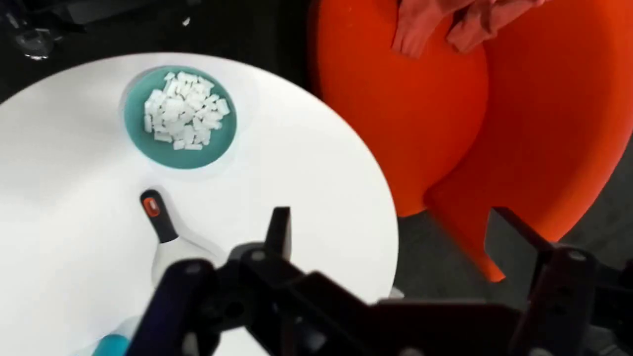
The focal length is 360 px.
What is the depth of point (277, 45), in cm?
143.5
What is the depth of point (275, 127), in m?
0.708
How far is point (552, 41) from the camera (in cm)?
94.9
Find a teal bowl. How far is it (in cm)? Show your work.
Pixel: (180, 159)
Endpoints: (180, 66), (180, 168)
Size in pixels = 168 - 66 = 102 px
Real size: about 17.7 cm
Depth = focal length * real size / size in pixels = 360 * 17.7 / 102 = 62.5 cm
